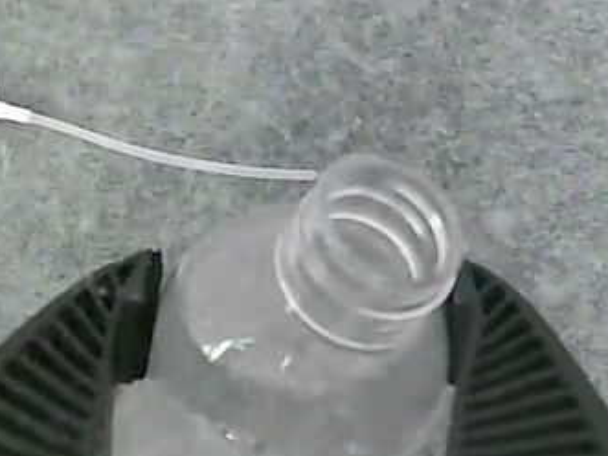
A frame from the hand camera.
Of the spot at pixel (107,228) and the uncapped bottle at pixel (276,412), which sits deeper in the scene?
The spot at pixel (107,228)
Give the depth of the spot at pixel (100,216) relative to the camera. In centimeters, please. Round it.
27cm
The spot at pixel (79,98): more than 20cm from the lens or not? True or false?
True
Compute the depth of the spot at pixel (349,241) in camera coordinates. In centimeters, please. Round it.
12cm
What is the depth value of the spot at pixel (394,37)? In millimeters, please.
298mm
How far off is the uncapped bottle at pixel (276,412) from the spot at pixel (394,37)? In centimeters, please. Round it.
20cm
